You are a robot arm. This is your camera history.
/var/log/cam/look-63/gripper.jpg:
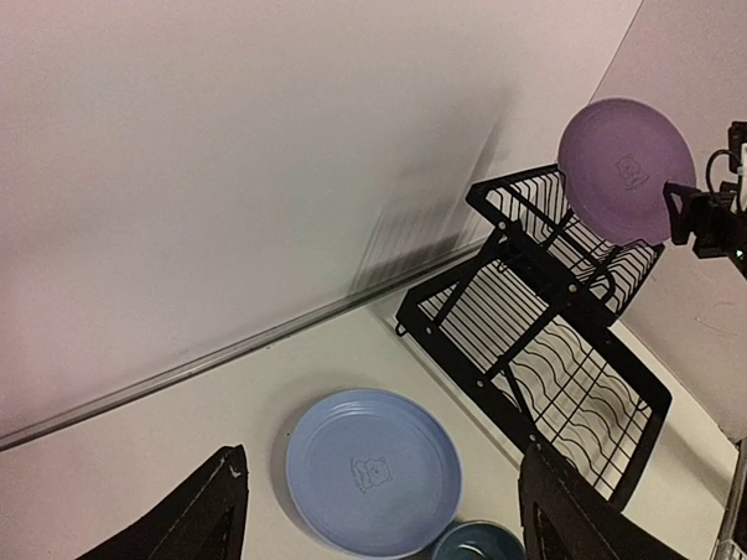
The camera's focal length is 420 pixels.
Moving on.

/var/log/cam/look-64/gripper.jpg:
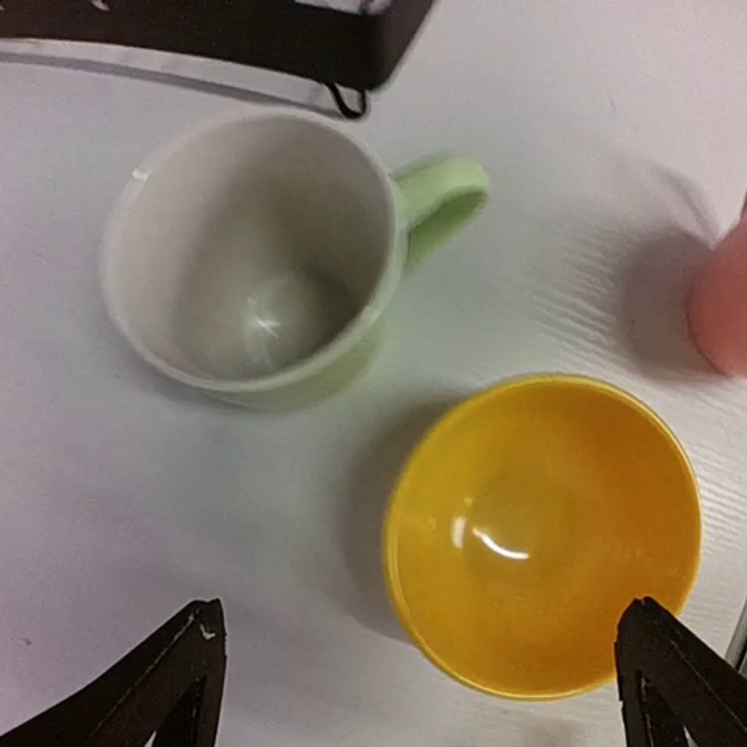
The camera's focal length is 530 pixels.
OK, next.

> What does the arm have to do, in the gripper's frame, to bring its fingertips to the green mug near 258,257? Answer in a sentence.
My fingers reach the green mug near 258,257 once I move 6.6 cm left, 3.9 cm up and 14.1 cm forward.
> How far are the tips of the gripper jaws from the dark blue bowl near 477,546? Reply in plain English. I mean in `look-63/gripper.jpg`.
Straight-line range from the fingertips to the dark blue bowl near 477,546: 40.0 cm.
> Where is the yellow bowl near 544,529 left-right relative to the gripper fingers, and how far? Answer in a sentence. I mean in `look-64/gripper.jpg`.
The off-center distance of the yellow bowl near 544,529 from the gripper centerline is 5.0 cm right.
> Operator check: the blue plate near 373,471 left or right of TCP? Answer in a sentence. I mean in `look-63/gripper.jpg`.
For alignment with the blue plate near 373,471, the direction of travel is left.
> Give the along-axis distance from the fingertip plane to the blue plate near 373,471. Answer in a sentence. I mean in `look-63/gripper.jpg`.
Along the tool axis, the blue plate near 373,471 sits beyond the tool tip by 22.5 cm.
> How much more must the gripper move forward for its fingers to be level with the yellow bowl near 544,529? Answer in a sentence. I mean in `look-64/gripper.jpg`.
The remaining forward travel before the fingers are even with the yellow bowl near 544,529 is 9.8 cm.
